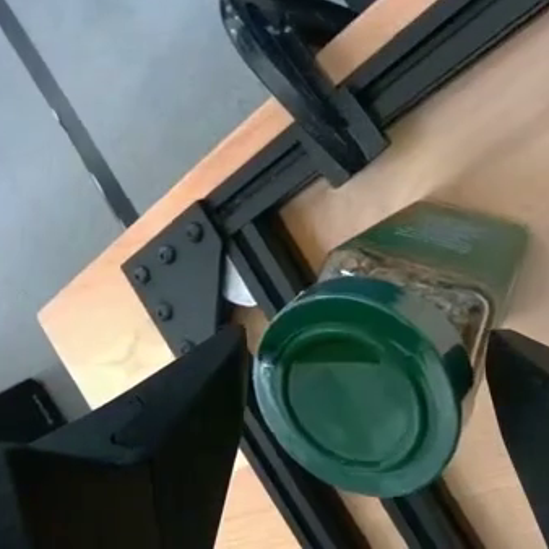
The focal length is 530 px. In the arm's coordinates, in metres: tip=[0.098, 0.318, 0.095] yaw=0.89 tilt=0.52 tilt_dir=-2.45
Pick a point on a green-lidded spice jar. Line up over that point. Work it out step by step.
Green-lidded spice jar: at (369, 364)
Going straight down, the gripper lands at: (355, 353)
Error right in the picture ~ 0.008 m
Error up in the picture ~ 0.006 m (measured parallel to the ground, though from here the point appears below the landing spot)
Picture right, in the arm's axes = (cos(yaw), sin(yaw)) = (cos(0.89), sin(0.89)) = (0.629, 0.777)
Picture up, in the arm's axes = (-sin(yaw), cos(yaw)) = (-0.777, 0.629)
Move = error right * picture right + error up * picture up = 0.008 * (0.629, 0.777) + 0.006 * (-0.777, 0.629) = (0.000, 0.010) m
Target = tip + move = (0.098, 0.318) + (0.000, 0.010) = (0.098, 0.328) m
Length of the move = sqrt(0.000**2 + 0.010**2) = 0.010 m
Lined up before moving (within 0.02 m)? 0.010 < 0.02, so yes
